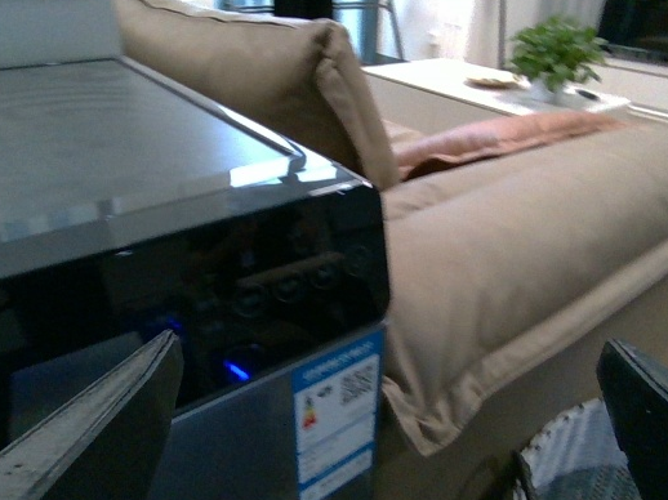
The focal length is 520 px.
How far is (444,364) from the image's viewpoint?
0.432m

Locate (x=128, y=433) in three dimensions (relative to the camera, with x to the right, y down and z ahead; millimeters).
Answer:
(-32, 29, 79)

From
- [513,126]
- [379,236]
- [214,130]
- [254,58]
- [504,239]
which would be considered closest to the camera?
[379,236]

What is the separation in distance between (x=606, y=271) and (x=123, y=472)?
2.073 feet

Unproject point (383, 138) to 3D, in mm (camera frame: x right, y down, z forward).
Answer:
(75, -167, 775)

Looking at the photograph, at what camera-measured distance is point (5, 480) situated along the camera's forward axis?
0.062 meters

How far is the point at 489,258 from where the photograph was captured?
1.661 feet

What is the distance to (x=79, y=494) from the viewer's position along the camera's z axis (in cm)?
6.8

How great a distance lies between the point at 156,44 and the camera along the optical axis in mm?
912

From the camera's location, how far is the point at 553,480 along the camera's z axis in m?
0.754

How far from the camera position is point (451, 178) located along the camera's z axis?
27.96 inches

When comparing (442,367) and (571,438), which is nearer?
(442,367)

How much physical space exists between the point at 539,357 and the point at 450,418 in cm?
13.7

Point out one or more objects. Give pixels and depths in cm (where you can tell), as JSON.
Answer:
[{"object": "potted plant", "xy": [556, 48]}, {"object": "blue-white label", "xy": [339, 418], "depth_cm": 34.9}]

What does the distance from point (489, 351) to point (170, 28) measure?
0.768m

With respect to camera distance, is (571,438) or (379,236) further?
(571,438)

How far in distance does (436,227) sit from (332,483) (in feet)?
0.913

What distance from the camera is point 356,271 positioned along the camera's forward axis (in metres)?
0.310
